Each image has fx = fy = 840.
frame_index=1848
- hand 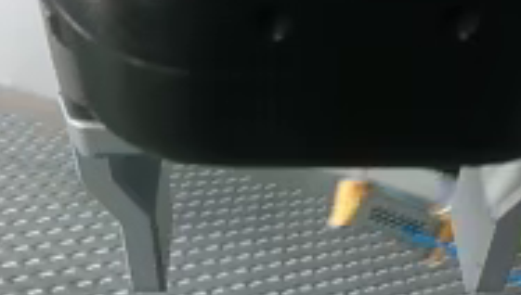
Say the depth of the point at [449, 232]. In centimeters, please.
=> 63.7 cm.
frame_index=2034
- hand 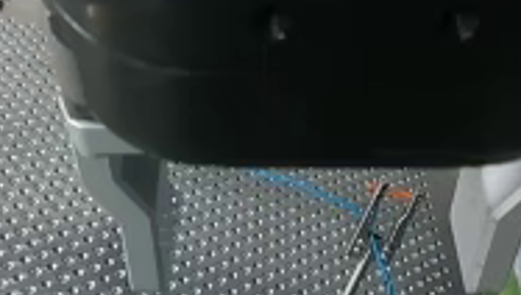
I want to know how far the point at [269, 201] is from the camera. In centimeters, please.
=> 78.4 cm.
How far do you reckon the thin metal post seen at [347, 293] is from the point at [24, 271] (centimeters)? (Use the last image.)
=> 23.6 cm.
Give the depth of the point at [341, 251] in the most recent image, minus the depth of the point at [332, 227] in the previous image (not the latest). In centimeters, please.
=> 15.6 cm.
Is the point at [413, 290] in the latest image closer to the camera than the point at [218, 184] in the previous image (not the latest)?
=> No.
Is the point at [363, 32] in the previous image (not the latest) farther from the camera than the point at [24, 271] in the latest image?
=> No.
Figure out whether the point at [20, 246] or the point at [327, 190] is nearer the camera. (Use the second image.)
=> The point at [20, 246].
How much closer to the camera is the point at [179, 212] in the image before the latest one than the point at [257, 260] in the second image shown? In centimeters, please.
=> 15.4 cm.
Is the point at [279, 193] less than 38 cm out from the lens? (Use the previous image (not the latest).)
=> No.
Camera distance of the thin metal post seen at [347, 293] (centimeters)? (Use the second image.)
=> 59.2 cm.
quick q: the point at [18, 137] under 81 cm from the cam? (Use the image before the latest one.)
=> Yes.
